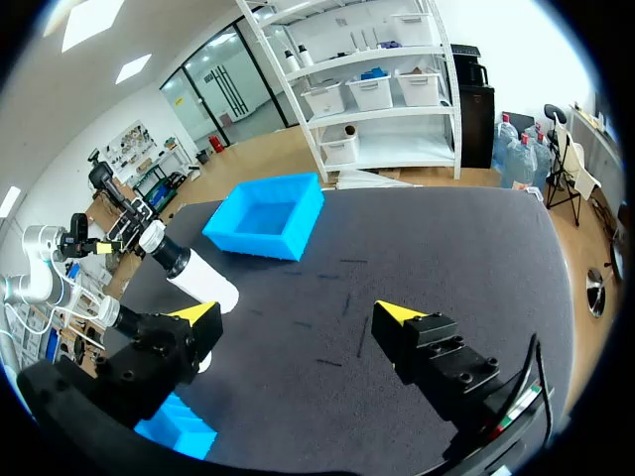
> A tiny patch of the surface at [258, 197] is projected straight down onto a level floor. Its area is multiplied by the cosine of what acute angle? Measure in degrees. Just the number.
82
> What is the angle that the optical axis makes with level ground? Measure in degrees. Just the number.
45
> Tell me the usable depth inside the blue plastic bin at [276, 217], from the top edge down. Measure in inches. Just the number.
3
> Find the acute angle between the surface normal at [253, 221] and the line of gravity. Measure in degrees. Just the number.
4
